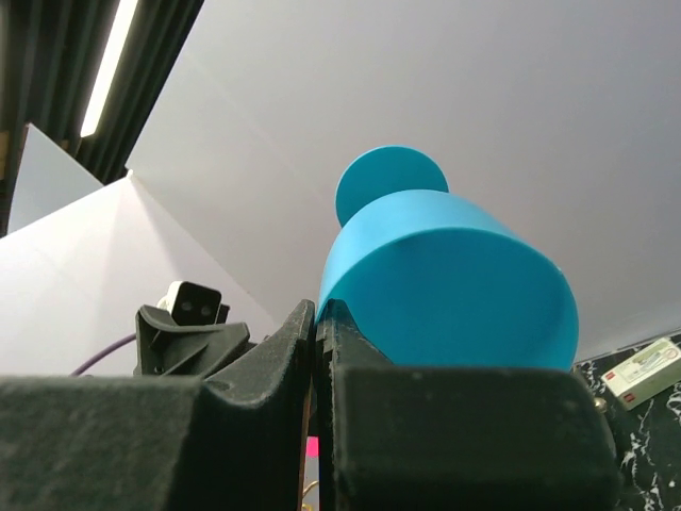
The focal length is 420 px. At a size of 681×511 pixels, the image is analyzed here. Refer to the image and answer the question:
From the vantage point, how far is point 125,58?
253.5cm

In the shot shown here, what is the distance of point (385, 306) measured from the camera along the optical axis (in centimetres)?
17.5

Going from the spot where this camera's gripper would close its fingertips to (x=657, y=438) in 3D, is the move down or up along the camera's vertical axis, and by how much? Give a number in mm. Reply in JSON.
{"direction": "down", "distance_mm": 226}

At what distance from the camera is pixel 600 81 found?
0.576 meters

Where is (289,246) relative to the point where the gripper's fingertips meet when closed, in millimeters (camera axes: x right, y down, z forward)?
(-113, -47, 838)

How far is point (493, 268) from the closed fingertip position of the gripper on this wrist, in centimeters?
6.8

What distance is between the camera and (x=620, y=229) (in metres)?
0.663

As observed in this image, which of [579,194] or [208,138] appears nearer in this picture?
[579,194]

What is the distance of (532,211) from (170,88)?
77.4cm

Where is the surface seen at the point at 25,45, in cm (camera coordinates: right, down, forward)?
(-149.1, -100.9, 195.4)

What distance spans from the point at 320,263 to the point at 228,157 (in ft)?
1.033

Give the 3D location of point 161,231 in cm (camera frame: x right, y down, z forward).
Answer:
(-45.3, -7.0, 104.9)

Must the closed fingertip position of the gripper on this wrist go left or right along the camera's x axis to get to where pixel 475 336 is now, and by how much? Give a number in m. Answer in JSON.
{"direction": "right", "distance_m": 0.061}

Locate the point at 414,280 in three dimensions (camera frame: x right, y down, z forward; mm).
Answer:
(31, 9, 177)

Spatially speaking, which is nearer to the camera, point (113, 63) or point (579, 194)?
point (579, 194)

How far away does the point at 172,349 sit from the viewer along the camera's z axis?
27.6cm

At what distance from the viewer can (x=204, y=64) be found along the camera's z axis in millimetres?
833

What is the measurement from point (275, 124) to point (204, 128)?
18.5 centimetres

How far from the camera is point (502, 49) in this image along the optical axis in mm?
610

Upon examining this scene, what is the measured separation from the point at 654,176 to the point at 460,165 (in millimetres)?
282

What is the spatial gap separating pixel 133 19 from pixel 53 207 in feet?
5.473

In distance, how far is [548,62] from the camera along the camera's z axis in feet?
1.943

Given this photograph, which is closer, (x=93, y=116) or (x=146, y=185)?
(x=146, y=185)

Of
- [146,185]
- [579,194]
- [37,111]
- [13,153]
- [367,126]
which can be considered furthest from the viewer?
[13,153]

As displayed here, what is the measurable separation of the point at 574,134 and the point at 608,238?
18.5cm

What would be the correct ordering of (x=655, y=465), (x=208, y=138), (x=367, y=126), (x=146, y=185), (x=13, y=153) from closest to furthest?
(x=655, y=465) → (x=367, y=126) → (x=208, y=138) → (x=146, y=185) → (x=13, y=153)

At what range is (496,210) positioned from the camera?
0.736m
